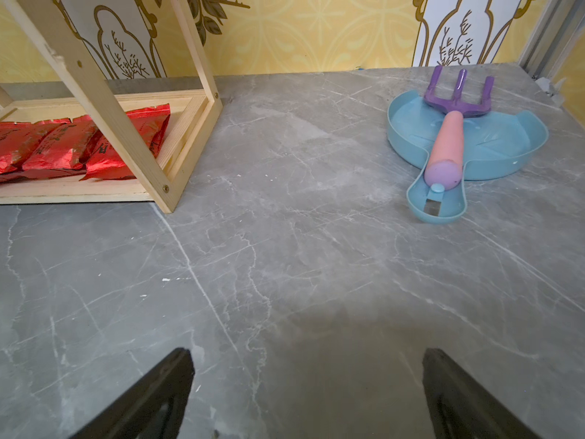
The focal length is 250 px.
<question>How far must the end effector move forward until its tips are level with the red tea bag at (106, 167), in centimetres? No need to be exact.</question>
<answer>16 centimetres</answer>
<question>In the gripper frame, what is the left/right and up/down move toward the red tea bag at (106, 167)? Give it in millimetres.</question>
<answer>185 millimetres left, 27 millimetres up</answer>
